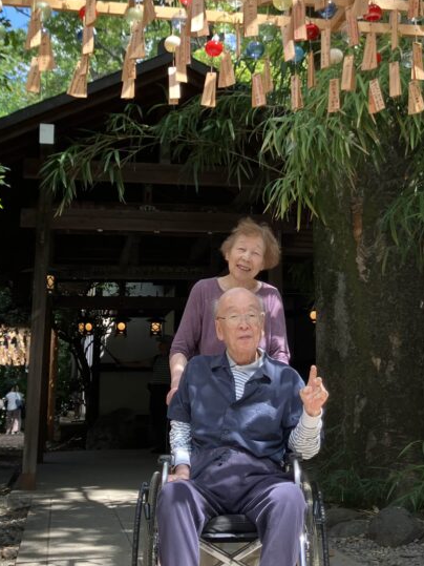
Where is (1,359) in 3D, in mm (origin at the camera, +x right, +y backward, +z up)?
(-4991, -21439, -1790)

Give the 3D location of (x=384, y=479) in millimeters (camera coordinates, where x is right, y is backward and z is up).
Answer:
(1005, -5215, -1132)

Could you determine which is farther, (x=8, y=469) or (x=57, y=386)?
(x=57, y=386)

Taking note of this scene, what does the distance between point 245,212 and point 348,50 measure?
4.07 meters

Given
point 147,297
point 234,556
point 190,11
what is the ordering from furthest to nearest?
point 147,297 > point 190,11 > point 234,556

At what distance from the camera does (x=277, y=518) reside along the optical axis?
2.40 meters

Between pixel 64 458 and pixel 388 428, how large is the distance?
595 cm

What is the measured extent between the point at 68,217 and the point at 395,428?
11.4 ft

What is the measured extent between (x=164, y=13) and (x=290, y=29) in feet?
1.88

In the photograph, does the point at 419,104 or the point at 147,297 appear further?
the point at 147,297

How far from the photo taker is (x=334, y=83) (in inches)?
139

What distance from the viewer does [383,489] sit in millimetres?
5162

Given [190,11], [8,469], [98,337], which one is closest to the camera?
[190,11]

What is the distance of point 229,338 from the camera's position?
9.05ft

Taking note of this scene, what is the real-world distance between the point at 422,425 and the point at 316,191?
1569 millimetres

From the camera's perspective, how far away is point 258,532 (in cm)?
250

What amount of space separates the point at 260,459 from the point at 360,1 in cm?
156

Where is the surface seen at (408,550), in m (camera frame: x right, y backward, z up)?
(0.94, -4.31, -1.27)

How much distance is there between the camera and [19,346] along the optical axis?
68.9 feet

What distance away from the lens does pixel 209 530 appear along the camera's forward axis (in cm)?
254

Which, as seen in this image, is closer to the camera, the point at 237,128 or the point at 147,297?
the point at 237,128

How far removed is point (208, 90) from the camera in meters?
3.42

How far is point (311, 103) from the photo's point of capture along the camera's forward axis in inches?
190
